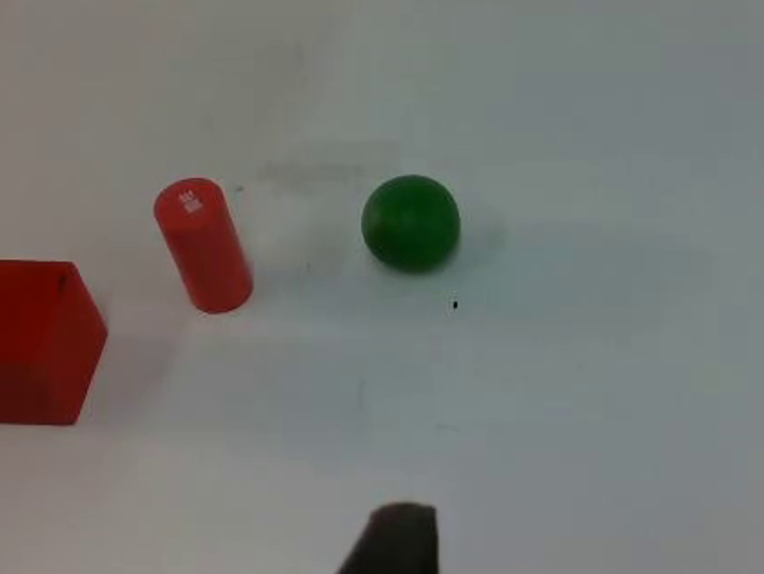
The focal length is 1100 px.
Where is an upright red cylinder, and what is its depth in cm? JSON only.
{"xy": [205, 246], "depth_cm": 46.1}
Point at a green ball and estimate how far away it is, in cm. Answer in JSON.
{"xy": [411, 222], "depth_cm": 48.1}
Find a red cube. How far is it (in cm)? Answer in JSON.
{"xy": [13, 338], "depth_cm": 42.5}
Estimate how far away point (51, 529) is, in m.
0.43
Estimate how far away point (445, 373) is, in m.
0.47
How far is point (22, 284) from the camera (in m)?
0.44
